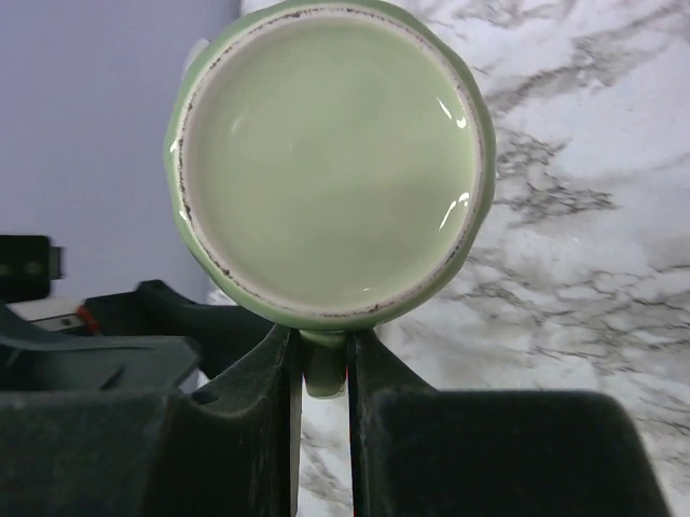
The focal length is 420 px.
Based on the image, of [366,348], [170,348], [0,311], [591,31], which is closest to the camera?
[366,348]

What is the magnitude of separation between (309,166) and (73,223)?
0.61 meters

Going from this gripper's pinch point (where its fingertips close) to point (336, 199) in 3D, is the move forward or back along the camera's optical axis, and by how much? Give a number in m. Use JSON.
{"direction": "back", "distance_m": 0.052}

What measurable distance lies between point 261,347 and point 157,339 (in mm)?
96

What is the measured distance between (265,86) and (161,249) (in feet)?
2.07

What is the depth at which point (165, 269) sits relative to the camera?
0.67m

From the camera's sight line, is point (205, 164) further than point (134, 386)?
No

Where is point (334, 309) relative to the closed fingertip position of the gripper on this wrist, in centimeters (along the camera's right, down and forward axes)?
(0.3, -0.8, -4.9)

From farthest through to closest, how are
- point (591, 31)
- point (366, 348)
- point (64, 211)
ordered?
1. point (64, 211)
2. point (591, 31)
3. point (366, 348)

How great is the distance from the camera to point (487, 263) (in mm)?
332

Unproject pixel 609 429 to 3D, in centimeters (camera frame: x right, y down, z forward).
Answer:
(2.0, 1.3, 3.2)

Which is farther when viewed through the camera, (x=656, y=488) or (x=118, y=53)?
(x=118, y=53)

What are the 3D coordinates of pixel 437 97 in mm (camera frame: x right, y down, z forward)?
(20, -37, 94)

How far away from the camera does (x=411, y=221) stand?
0.10 metres

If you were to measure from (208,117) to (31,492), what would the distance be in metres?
0.08

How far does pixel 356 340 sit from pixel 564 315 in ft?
0.76

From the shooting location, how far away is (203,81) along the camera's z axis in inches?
3.63

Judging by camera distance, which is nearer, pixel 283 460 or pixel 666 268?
pixel 283 460

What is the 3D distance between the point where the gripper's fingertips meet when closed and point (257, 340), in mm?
124

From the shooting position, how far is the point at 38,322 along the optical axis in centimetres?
23.1

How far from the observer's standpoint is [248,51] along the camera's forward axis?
9.2cm

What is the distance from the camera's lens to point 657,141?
255 millimetres

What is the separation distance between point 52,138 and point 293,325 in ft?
2.02

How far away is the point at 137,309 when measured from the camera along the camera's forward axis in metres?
0.29

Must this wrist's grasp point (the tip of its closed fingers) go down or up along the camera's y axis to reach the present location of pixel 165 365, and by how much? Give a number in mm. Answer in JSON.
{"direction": "down", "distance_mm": 24}

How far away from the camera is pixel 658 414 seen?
0.812 feet

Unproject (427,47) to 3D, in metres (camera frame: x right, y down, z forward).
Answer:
(0.017, -0.047, 0.092)
